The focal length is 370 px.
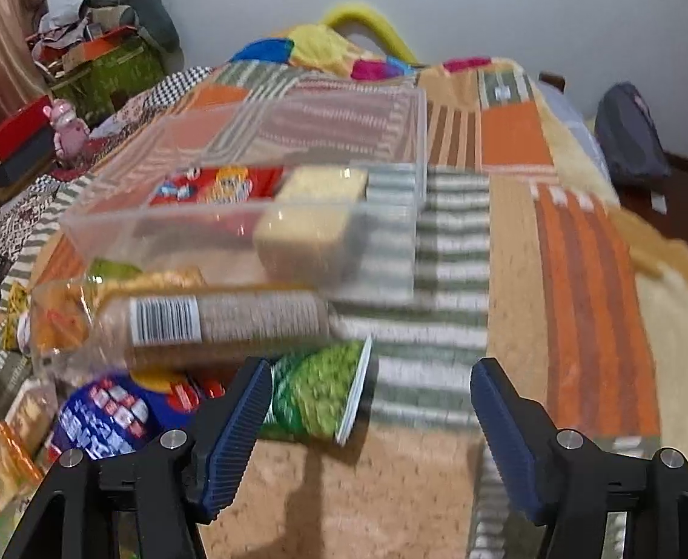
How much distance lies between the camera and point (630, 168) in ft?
3.390

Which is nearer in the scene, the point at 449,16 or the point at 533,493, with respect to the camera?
the point at 533,493

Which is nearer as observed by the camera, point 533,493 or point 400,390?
point 533,493

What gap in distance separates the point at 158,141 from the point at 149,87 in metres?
1.573

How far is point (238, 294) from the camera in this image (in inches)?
6.77

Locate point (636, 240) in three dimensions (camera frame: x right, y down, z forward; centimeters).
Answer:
(21.1, -2.8, 21.0)

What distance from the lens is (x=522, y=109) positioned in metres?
0.495

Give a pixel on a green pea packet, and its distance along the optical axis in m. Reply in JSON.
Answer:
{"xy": [318, 392], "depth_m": 0.158}

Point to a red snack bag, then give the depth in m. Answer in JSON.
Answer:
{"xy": [215, 184], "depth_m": 0.287}

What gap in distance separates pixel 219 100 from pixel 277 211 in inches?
22.21

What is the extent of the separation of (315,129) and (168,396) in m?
0.233

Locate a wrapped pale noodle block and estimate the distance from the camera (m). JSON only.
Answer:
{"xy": [314, 217], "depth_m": 0.175}

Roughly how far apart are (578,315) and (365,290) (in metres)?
0.125

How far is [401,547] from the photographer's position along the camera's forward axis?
12.2 cm

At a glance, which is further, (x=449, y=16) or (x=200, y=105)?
(x=449, y=16)

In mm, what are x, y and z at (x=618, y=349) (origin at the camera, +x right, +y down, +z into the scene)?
(148, 39, 161)

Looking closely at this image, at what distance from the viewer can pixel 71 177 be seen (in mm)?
795

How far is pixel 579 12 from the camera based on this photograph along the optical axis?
94.4 centimetres

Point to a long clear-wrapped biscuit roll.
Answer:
[215,324]

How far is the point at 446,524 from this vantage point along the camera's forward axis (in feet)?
0.413

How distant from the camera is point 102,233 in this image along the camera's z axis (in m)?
0.211

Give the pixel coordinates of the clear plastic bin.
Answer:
(235, 230)
